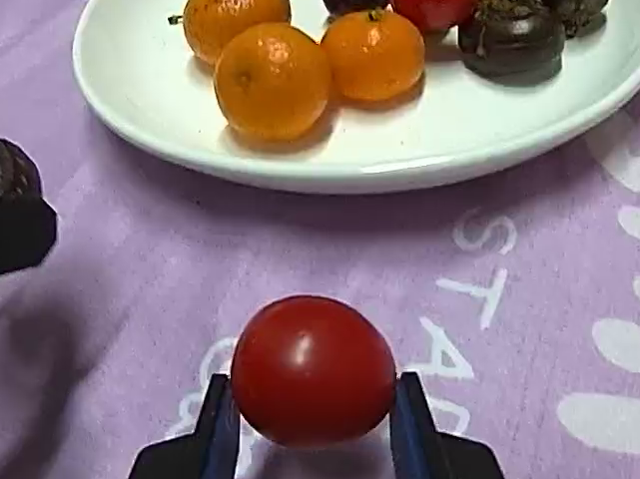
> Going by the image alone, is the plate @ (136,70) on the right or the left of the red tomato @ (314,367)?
left
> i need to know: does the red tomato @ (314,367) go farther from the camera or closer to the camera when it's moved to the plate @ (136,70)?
farther
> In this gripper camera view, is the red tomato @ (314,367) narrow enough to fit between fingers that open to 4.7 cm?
yes
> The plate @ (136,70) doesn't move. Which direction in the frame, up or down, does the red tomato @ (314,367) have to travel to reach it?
up
